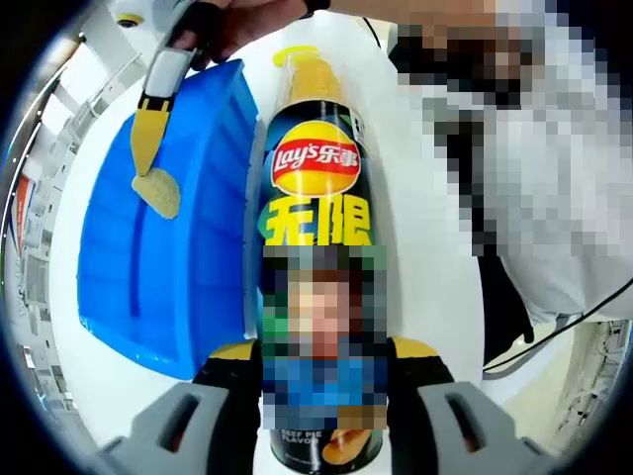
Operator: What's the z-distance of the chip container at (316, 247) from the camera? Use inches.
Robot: 3.2 inches
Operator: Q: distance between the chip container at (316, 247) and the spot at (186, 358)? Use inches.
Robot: 3.1 inches
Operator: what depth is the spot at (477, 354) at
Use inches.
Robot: 4.6 inches
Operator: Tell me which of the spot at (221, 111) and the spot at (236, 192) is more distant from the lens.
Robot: the spot at (236, 192)
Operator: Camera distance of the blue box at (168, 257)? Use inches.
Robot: 6.0 inches
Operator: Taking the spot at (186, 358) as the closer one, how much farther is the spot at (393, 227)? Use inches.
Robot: 3.2 inches
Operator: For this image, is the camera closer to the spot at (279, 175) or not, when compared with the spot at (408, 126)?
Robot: yes
